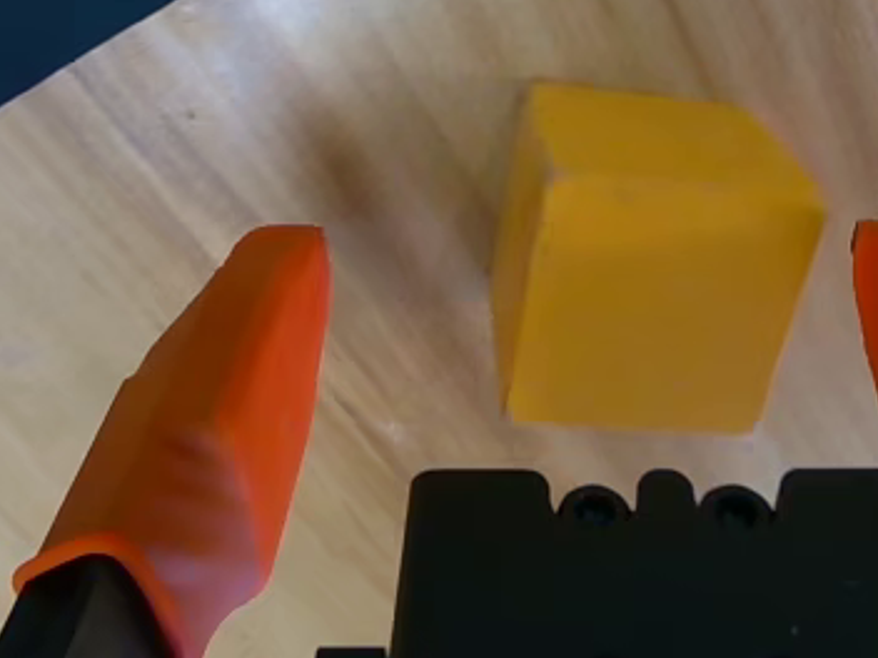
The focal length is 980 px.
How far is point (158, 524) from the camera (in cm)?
9.1
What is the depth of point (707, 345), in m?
0.135
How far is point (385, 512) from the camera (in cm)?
19.3
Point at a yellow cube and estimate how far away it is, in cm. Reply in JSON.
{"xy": [662, 220], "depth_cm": 12.7}
